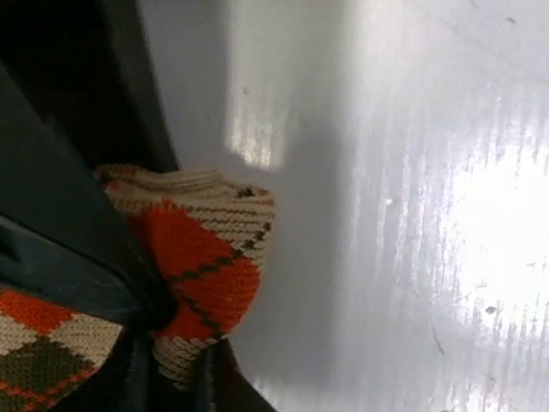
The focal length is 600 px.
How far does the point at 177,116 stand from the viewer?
14.6 cm

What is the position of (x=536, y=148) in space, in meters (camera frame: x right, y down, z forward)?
(0.056, -0.012, 0.136)

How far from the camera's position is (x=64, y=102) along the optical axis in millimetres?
119

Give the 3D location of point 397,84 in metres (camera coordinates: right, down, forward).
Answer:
(0.027, -0.026, 0.138)

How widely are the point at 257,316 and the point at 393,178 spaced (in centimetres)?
4.8

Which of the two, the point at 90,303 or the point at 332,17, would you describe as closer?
the point at 90,303

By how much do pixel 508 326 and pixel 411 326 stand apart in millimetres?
22

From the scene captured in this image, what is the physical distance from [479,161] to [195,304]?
7.0cm

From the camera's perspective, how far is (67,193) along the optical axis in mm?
86

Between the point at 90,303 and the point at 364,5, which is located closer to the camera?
the point at 90,303

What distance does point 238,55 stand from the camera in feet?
0.465

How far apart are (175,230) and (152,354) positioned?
2.6cm

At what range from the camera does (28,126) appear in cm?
7.8

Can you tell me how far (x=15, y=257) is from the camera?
0.317 ft

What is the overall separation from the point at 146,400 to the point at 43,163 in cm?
4.0

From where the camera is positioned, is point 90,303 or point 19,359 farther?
point 19,359

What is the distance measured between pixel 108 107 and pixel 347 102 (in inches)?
2.12

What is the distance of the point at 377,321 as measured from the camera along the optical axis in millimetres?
147

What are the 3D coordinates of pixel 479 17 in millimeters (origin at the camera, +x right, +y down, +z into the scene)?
(42, -39, 134)

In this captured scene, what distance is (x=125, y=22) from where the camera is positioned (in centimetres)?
11.0

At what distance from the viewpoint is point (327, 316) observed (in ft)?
0.488
